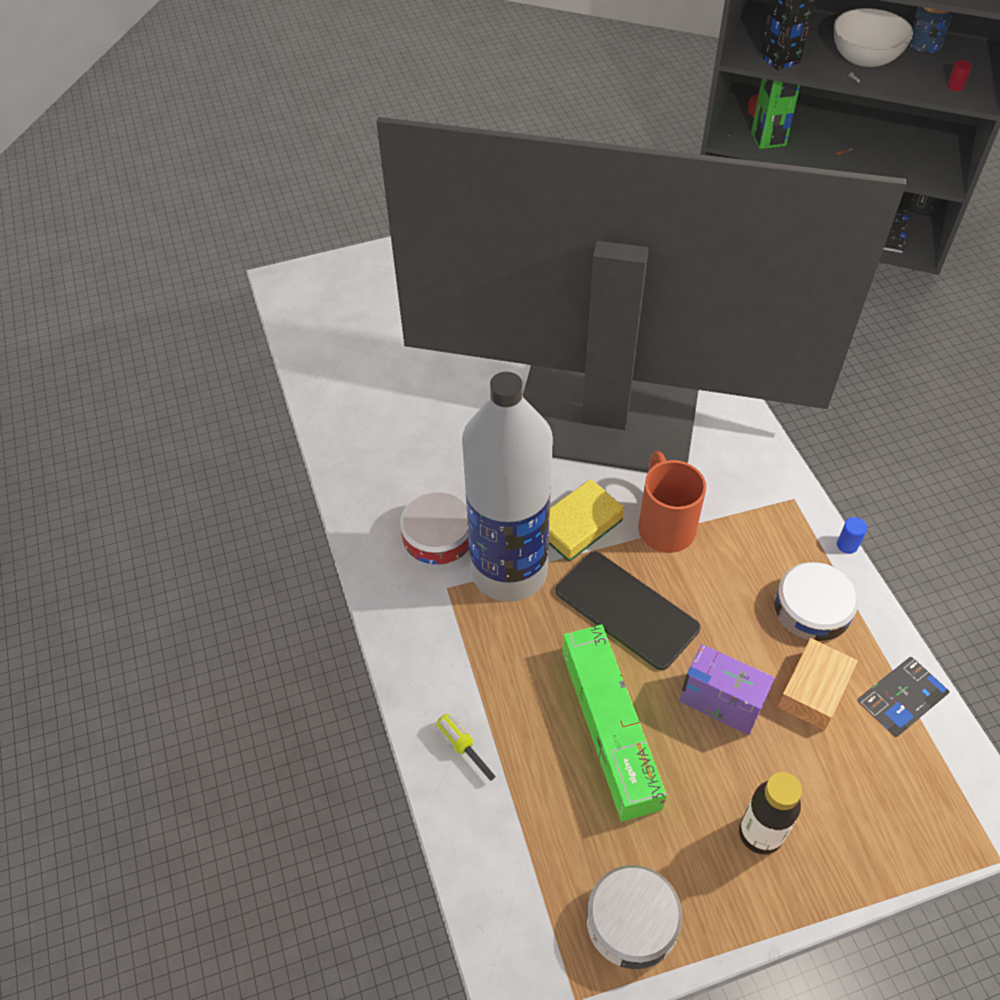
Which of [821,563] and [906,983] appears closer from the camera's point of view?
[821,563]

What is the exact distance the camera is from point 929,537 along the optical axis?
2.26 metres

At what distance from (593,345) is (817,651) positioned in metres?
0.42

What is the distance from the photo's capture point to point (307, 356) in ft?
4.69

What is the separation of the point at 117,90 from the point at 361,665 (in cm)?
217.9

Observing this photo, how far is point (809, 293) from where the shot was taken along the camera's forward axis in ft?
3.71

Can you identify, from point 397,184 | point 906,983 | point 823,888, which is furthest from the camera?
point 906,983

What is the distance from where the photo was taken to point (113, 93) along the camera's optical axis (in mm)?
3280

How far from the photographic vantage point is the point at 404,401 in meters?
1.38

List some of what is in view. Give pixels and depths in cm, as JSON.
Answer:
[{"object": "card", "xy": [903, 696], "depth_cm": 112.0}]

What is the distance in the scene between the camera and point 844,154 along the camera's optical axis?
266.0cm

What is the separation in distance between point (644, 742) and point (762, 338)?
1.539 feet

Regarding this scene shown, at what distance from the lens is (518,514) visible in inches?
41.91

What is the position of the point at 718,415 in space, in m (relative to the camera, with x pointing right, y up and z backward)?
(0.277, 0.107, -1.355)

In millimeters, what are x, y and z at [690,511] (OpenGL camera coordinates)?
(209, -13, -1172)

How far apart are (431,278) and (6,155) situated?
2.42 m

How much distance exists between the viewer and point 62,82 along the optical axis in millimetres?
3268

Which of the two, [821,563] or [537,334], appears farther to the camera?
[537,334]
